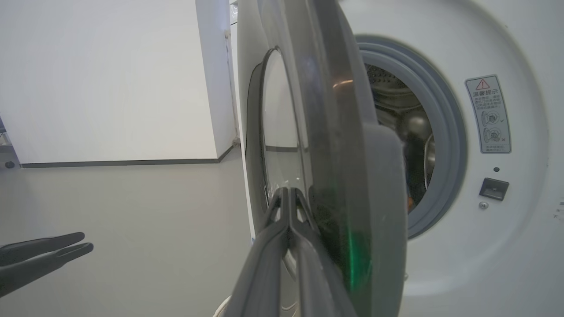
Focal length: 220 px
Question: What's the depth of point (398, 31) in this frame? Report lengths in centimetres.
Answer: 23.9 cm.

Question: What depth does the camera see point (441, 248) at? Report lengths in centimetres.
Answer: 27.2 cm.

Question: How far do you reckon point (97, 74) is from point (183, 64)? Report lengths in centimetres.
Answer: 65.7 cm.

Question: Are the camera and point (183, 64) separated by more than 300 cm? Yes or no?
Answer: No.

Question: So how far away from us is point (418, 262) in this picture? Report lengths in centimetres.
Answer: 29.8 cm.

